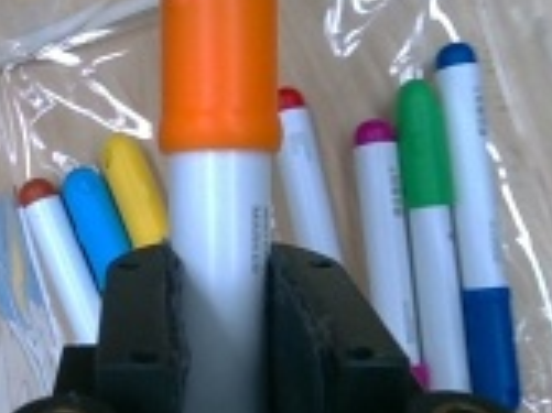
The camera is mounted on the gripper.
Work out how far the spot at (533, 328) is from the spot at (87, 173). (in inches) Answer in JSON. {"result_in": 6.9}
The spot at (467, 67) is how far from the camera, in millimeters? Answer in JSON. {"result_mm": 273}
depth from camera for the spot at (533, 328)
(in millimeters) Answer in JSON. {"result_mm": 280}
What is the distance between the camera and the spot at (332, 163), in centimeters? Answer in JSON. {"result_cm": 28.2}
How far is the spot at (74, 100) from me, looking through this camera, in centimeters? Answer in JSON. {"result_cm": 27.9}
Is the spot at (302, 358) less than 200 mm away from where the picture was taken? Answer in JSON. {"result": true}
